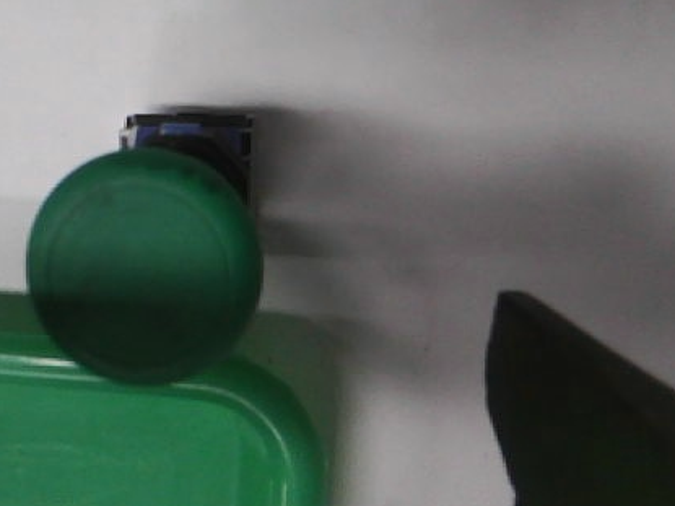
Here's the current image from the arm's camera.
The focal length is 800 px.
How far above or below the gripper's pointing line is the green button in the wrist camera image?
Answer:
10 millimetres up
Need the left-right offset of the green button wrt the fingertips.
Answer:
16 millimetres left
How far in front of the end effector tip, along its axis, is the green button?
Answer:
15 millimetres
